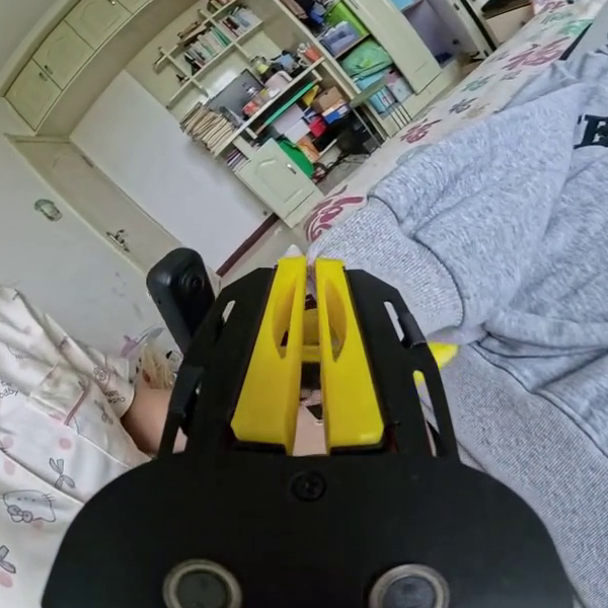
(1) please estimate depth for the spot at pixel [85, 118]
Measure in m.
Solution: It's roughly 2.082 m from the lens.
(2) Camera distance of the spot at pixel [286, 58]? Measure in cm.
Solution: Looks like 209.5 cm.
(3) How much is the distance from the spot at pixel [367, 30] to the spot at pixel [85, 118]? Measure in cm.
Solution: The distance is about 297.6 cm.
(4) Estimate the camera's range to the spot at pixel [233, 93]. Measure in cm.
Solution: Its depth is about 220.4 cm.
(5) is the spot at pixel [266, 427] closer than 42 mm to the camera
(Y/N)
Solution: N
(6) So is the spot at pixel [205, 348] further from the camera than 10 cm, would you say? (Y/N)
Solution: N
